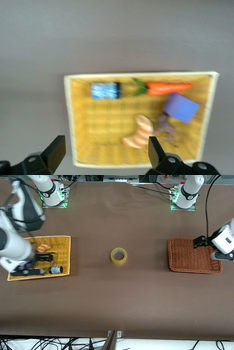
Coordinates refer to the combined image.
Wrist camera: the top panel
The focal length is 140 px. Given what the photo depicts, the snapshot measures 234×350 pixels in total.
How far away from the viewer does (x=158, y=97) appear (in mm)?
437

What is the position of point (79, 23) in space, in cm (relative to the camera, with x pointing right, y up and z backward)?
(-10.1, 16.8, -36.8)

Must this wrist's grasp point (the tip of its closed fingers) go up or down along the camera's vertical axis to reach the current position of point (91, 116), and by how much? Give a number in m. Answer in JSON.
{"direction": "down", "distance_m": 0.030}

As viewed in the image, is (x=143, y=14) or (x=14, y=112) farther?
(x=14, y=112)

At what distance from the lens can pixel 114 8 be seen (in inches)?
14.34

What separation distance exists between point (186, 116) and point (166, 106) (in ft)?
0.199

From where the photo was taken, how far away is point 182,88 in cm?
41.0

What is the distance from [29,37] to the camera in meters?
0.368

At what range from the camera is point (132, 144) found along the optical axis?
1.461 feet

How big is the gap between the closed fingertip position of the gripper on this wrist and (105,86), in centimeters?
21.8

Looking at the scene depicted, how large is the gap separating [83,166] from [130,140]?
161 mm

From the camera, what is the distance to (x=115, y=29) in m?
0.378

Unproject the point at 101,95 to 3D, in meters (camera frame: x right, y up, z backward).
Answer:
(-0.044, -0.021, -0.368)

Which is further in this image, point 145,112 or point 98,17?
point 145,112

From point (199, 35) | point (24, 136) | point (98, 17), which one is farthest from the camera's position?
point (24, 136)

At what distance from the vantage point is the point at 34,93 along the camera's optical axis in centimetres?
40.8

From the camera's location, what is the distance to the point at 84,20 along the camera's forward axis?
36.7cm

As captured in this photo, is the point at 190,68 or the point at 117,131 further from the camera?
the point at 117,131

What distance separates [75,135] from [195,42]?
1.405ft

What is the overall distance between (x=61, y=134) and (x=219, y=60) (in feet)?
1.779

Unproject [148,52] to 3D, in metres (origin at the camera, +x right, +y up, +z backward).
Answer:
(0.087, 0.101, -0.400)

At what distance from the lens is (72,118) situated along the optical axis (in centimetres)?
37.1

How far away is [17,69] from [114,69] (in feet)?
0.886

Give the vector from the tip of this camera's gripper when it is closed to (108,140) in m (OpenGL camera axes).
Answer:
(-0.022, -0.113, -0.304)

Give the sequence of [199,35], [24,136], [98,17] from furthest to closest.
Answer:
[24,136] > [199,35] > [98,17]

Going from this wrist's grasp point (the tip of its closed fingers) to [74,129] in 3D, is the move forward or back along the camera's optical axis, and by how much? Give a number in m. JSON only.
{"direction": "forward", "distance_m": 0.221}

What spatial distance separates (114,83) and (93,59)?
0.301 ft
